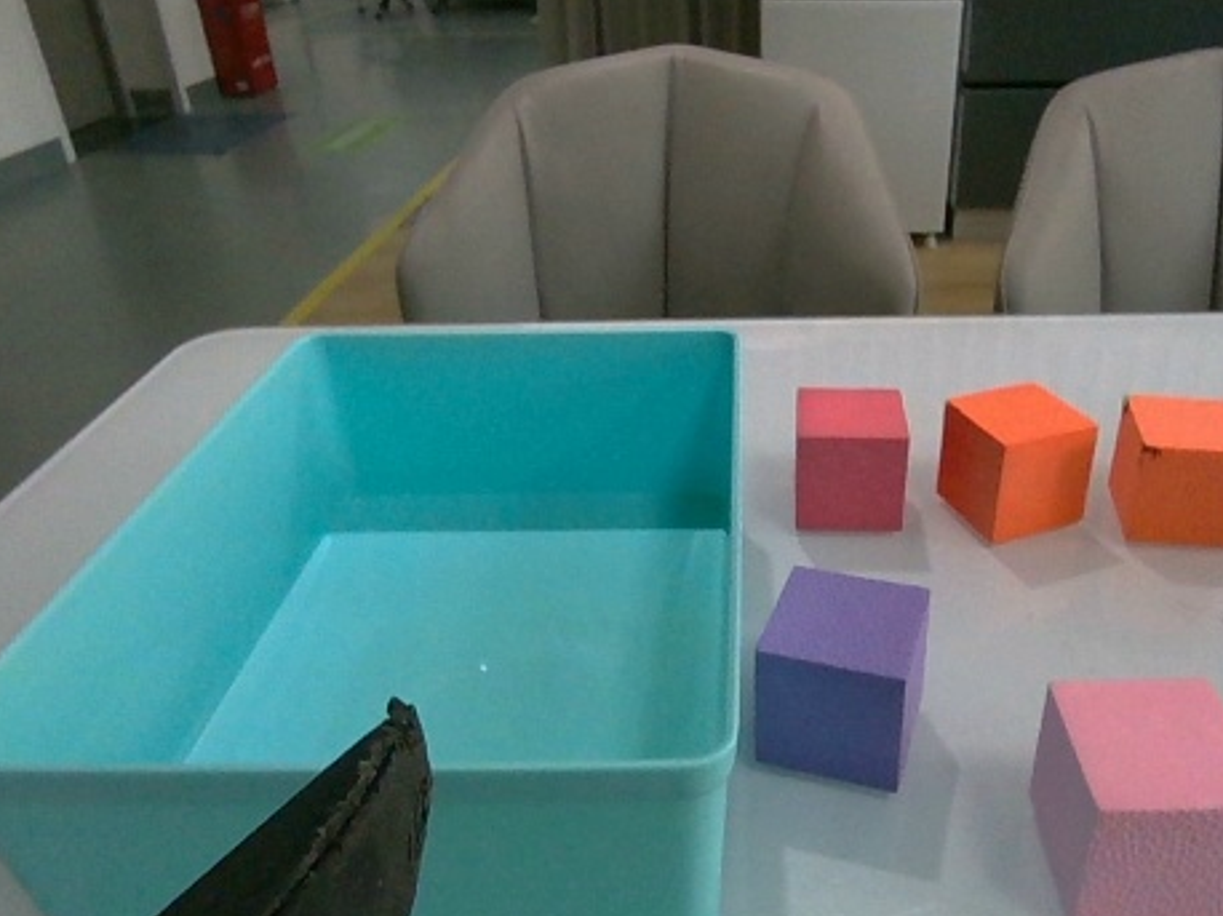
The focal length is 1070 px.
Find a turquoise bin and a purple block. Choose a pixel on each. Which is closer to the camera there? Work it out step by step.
Turquoise bin: pixel (473, 527), depth ≈ 58.6 cm
Purple block: pixel (839, 655), depth ≈ 39.9 cm
Depths: 39.9 < 58.6
Answer: purple block
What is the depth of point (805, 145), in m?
0.977
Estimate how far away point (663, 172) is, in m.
1.004
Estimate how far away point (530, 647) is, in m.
0.499
